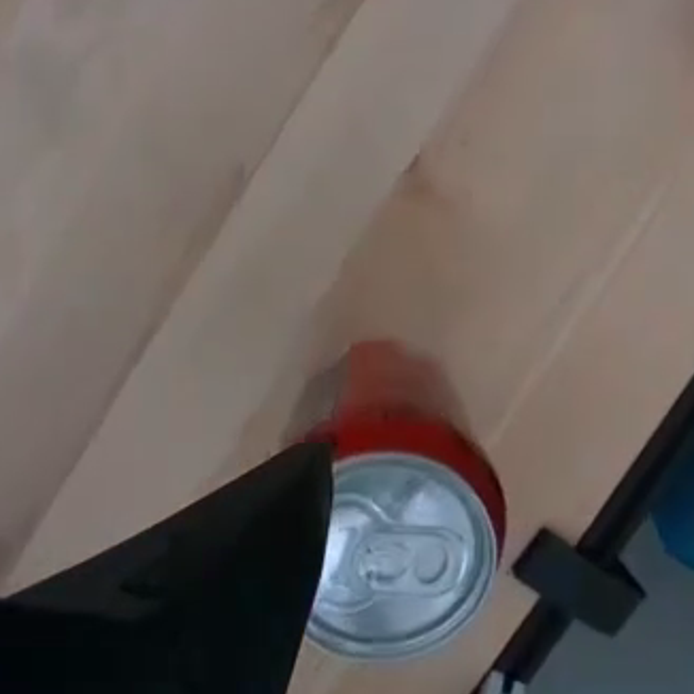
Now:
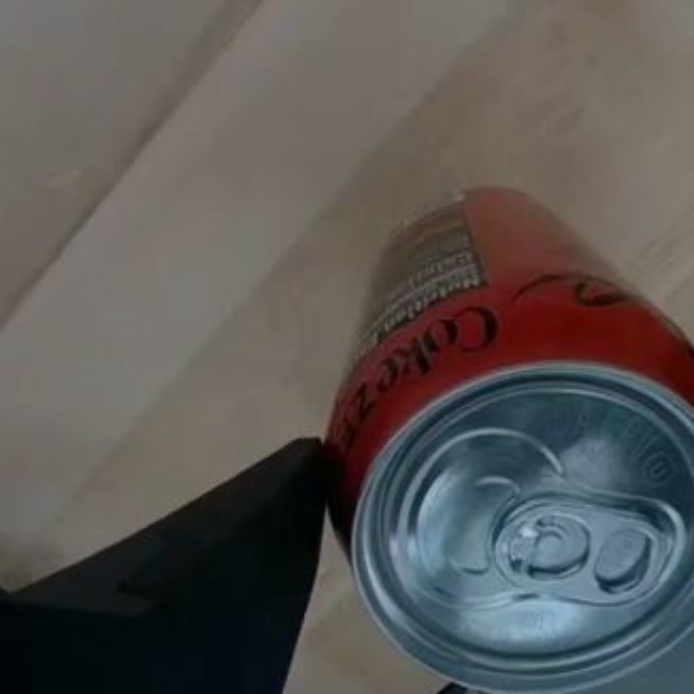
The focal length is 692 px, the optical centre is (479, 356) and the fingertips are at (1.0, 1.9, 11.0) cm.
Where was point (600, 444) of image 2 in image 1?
[410, 498]
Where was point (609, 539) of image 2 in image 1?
[421, 554]
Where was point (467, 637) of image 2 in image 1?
[353, 631]
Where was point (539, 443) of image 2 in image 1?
[372, 502]
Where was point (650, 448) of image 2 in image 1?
[440, 497]
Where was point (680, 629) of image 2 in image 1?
[476, 605]
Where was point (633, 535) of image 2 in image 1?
[436, 549]
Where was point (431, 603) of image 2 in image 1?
[327, 611]
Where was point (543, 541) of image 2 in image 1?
[382, 560]
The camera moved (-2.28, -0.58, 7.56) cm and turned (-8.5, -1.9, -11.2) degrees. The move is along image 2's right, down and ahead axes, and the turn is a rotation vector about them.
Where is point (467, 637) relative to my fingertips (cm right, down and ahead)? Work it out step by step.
Same point in image 1: (353, 631)
Lens distortion: small
Without the rotation = (353, 631) rotated by (8.5, 1.9, 11.2) degrees = (343, 492)
Disparity in y = 492 - 637 = -145 px
Pixels from centre = 492 - 356 = 136 px
Depth = (focal length * move down - pixels from centre * move ahead) / disparity = (692 * (-0.58) - 136 * 7.56) / (-145) = (-401.36 - 1028.16) / (-145) = -1429.52 / (-145) = 9.9 cm
Right of the camera = (x - centre x) * depth / focal length = (467 - 479) * 9.9 / 692 = -0.2 cm
Down from the camera = (y - centre y) * depth / focal length = (637 - 356) * 9.9 / 692 = 4.0 cm
From the fingertips = (right, down, depth) - fingertips = (-0.2, 4.0, 9.9) - (1.0, 1.9, 11.0) = (-1.2, 2.1, -1.1) cm
If I closed now, would that point be between the fingertips? maybe
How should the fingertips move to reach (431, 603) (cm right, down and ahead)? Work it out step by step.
Same point in image 1: (327, 611)
Lens distortion: small
Without the rotation = (327, 611) rotated by (8.5, 1.9, 11.2) degrees = (321, 469)
Disparity in y = 469 - 603 = -134 px
Pixels from centre = 469 - 356 = 113 px
Depth = (focal length * move down - pixels from centre * move ahead) / disparity = (692 * (-0.58) - 113 * 7.56) / (-134) = (-401.36 - 854.28) / (-134) = -1255.64 / (-134) = 9.4 cm
Right of the camera = (x - centre x) * depth / focal length = (431 - 479) * 9.4 / 692 = -0.7 cm
Down from the camera = (y - centre y) * depth / focal length = (603 - 356) * 9.4 / 692 = 3.4 cm
From the fingertips = (right, down, depth) - fingertips = (-0.7, 3.4, 9.4) - (1.0, 1.9, 11.0) = (-1.7, 1.5, -1.6) cm
If I closed now, would that point be between the fingertips? yes
